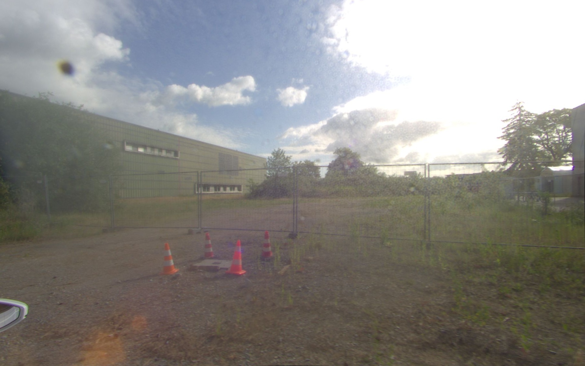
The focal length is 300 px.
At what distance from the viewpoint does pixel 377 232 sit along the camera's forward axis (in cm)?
971

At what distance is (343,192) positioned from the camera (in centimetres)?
5313

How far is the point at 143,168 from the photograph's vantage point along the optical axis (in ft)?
139

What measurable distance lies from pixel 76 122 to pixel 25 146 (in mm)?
2960

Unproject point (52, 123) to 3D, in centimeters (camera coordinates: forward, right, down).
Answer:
(1562, -1253, -327)

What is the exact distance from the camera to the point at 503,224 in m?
10.6

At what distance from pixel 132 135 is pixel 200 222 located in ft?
111

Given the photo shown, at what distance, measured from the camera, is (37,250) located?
7.44m

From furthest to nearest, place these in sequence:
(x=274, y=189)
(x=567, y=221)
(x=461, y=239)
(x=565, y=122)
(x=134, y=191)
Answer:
1. (x=565, y=122)
2. (x=274, y=189)
3. (x=134, y=191)
4. (x=567, y=221)
5. (x=461, y=239)

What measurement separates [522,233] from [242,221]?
398 inches

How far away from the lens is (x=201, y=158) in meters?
55.6

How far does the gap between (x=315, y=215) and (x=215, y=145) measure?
158 feet

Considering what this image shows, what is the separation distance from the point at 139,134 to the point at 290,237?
4058cm

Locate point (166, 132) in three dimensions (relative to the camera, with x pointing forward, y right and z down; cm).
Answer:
(4669, -1978, -839)

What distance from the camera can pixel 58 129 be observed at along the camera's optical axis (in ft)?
52.0

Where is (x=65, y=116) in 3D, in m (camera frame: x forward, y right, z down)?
(17.45, -13.28, -4.02)

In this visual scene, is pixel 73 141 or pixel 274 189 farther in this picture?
pixel 274 189

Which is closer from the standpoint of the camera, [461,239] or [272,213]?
[461,239]

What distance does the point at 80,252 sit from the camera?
23.5 feet

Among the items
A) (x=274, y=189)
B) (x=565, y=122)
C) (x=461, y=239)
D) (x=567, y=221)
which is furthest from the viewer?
(x=565, y=122)

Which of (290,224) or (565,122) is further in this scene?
(565,122)

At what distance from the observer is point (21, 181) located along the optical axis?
1559 cm

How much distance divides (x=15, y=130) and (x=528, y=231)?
74.2 feet
